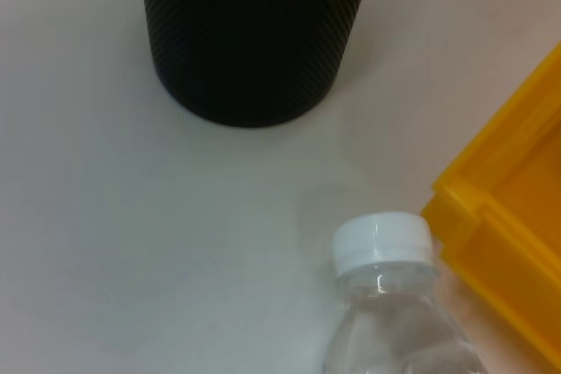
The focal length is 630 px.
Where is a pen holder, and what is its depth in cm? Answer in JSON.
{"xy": [254, 53], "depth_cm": 21.0}
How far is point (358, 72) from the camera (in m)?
0.27
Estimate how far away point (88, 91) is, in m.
0.25
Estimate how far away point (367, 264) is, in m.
0.19
